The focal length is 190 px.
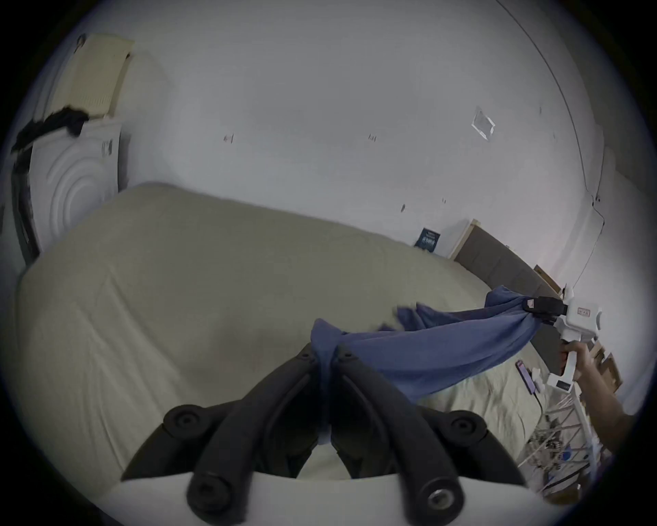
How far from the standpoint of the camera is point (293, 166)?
0.822 meters

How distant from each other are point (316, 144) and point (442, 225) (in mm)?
951

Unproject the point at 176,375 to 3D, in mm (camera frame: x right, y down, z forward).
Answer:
(-212, 156, 186)

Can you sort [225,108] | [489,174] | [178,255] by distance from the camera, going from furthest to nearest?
[489,174] > [225,108] > [178,255]

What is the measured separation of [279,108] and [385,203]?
72.4 centimetres

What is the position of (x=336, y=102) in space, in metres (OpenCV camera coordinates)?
(0.035, -0.729, 0.678)

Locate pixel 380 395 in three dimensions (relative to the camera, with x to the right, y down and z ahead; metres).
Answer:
(0.020, 0.050, 0.061)

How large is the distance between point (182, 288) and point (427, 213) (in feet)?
4.086

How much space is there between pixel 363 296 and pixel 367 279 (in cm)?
9.0

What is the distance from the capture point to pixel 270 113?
663 mm

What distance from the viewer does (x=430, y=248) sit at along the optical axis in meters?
1.237

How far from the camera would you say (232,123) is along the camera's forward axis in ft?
2.134

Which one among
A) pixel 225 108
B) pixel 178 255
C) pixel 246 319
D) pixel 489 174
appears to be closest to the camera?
pixel 246 319

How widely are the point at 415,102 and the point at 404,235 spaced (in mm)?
785

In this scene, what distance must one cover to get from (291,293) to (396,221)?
34.46 inches

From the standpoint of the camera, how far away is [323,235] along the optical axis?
0.758m

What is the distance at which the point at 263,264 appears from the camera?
1.541 ft

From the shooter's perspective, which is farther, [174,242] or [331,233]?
[331,233]

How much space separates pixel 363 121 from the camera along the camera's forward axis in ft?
2.445

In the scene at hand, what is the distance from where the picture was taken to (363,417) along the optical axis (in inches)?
2.31

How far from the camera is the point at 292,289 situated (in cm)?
43.4

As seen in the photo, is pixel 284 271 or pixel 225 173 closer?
pixel 284 271

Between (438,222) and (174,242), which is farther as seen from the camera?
(438,222)
